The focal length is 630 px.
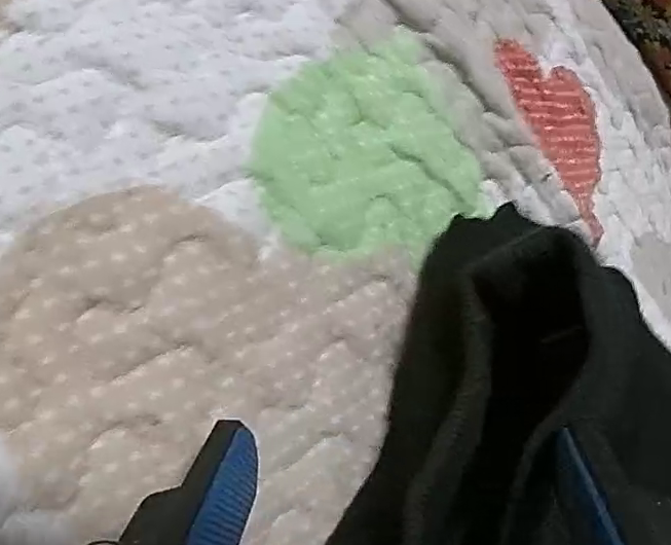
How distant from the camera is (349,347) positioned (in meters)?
0.162

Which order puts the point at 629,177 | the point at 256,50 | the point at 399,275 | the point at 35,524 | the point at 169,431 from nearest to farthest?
the point at 35,524 → the point at 169,431 → the point at 256,50 → the point at 399,275 → the point at 629,177

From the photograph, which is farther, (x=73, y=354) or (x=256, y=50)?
(x=256, y=50)

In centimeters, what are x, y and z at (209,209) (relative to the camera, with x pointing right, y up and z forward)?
(-2.9, 1.4, 14.2)

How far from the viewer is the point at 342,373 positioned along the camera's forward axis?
0.160 metres

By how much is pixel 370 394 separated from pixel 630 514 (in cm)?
8.9

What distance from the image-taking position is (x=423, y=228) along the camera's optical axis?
0.622 feet

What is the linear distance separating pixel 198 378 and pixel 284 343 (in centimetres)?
2.4

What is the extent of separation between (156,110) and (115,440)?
7.3cm

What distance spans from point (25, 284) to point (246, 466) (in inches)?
2.19

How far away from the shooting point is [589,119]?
0.280 metres

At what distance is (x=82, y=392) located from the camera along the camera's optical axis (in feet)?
0.386

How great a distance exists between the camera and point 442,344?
0.167 m

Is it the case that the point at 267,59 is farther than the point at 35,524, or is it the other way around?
the point at 267,59

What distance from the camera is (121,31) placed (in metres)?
0.136

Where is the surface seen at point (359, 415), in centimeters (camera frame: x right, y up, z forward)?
(0.6, -3.7, 16.2)

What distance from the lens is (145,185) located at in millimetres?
133

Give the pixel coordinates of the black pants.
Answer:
(491, 501)
